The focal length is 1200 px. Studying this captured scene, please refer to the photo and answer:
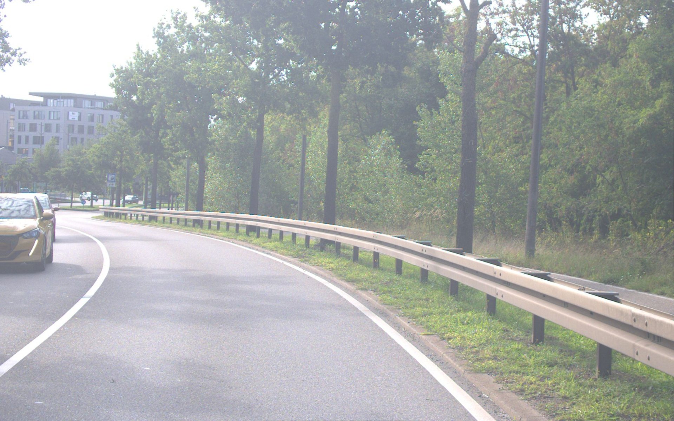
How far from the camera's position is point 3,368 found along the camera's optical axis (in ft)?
34.2

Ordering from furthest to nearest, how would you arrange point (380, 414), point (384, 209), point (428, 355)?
1. point (384, 209)
2. point (428, 355)
3. point (380, 414)

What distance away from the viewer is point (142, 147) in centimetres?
7469

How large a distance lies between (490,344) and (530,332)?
99cm

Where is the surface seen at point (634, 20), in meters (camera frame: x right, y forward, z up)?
(9.81, 39.39, 6.04)

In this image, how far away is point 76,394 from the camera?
9.04 meters

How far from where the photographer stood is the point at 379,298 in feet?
52.4

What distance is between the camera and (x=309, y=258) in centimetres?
2432

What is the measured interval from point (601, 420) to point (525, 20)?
134 feet

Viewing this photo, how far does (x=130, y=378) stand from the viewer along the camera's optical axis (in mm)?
9843

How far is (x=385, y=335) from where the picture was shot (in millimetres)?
12475

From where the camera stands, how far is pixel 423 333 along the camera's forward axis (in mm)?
12221

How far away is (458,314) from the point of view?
13.3m

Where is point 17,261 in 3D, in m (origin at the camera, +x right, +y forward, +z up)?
(-5.90, 22.38, -1.02)

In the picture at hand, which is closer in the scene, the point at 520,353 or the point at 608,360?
the point at 608,360

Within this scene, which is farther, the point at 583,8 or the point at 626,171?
the point at 583,8

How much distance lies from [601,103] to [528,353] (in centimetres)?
2757

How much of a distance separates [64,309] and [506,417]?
8.60m

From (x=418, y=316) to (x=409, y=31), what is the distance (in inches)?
646

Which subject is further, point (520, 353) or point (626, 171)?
point (626, 171)

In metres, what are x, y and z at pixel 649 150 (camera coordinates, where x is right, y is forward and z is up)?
(9.01, 34.39, 1.59)

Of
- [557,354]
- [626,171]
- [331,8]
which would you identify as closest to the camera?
[557,354]

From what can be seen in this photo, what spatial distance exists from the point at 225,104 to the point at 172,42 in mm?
4629
